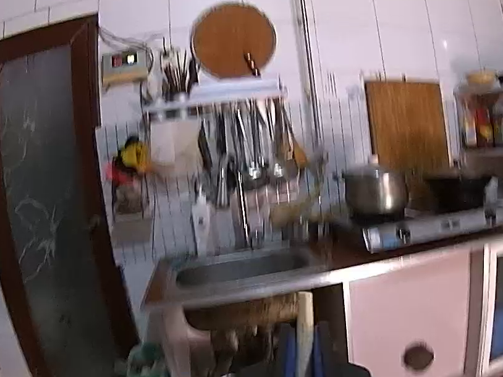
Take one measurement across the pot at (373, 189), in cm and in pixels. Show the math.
True size ≈ 23.2 cm
Opposite edges: (345, 189), (406, 184)
Apparent size = √((406 − 345)² + (189 − 184)²) = 61 px
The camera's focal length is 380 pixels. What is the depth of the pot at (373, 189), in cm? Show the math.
Depth = focal length × true size ÷ apparent size = 380 × 23.2 ÷ 61 = 144.5 cm
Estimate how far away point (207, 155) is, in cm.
149.1
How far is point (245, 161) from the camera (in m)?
1.505
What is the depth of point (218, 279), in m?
1.207
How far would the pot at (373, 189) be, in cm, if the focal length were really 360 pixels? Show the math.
Depth = focal length × true size ÷ apparent size = 360 × 23.2 ÷ 61 = 136.9 cm
